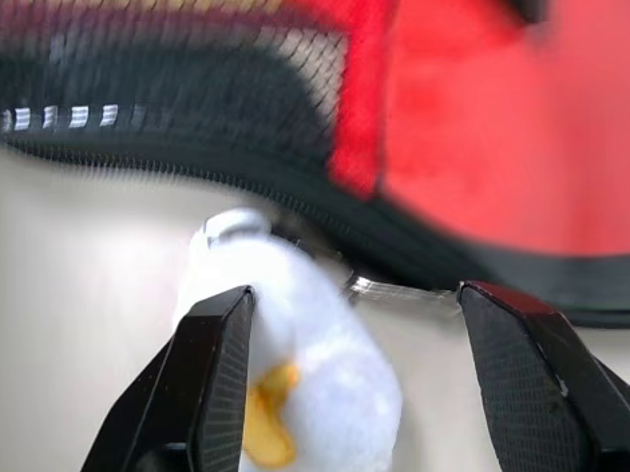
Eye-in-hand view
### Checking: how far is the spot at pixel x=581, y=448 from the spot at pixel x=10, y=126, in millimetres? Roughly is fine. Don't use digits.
One hundred twenty-nine millimetres

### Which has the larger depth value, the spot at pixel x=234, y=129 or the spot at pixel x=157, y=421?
The spot at pixel x=234, y=129

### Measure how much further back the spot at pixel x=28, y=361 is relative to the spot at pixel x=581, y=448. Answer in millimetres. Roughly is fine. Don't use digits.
Seventy-three millimetres

